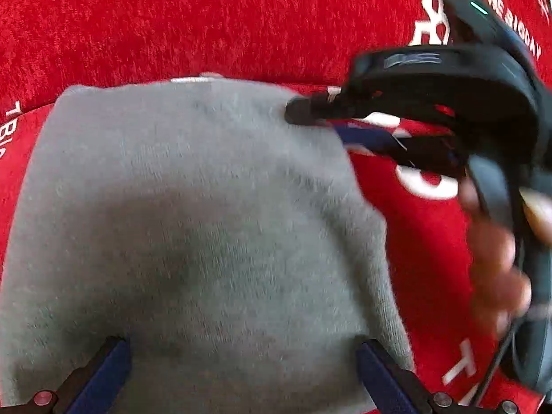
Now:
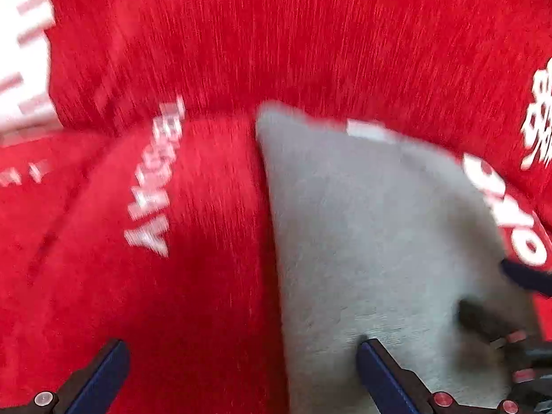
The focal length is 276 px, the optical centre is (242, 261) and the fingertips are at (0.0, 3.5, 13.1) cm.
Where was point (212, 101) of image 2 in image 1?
[37, 93]
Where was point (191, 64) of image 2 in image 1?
[13, 67]
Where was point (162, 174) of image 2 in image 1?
out of view
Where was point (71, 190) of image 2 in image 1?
out of view
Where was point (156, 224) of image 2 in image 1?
out of view
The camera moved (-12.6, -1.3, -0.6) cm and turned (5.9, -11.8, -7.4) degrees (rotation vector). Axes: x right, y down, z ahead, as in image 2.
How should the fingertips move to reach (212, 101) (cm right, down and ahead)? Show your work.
In image 1: (37, 93)
Lens distortion: too large to triangulate
Estimated depth: about 26.9 cm
Right of the camera: about -3.4 cm
Down from the camera: about -17.9 cm
From the fingertips = (right, down, depth) - fingertips = (-3.4, -17.9, 26.9) - (0.0, 3.5, 13.1) = (-3.4, -21.4, 13.8) cm
Between the fingers? no
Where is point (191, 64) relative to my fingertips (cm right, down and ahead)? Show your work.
In image 1: (13, 67)
Lens distortion: too large to triangulate
Estimated depth: about 22.9 cm
Right of the camera: about -5.3 cm
Down from the camera: about -20.5 cm
From the fingertips = (right, down, depth) - fingertips = (-5.3, -20.5, 22.9) - (0.0, 3.5, 13.1) = (-5.3, -24.0, 9.8) cm
Between the fingers? no
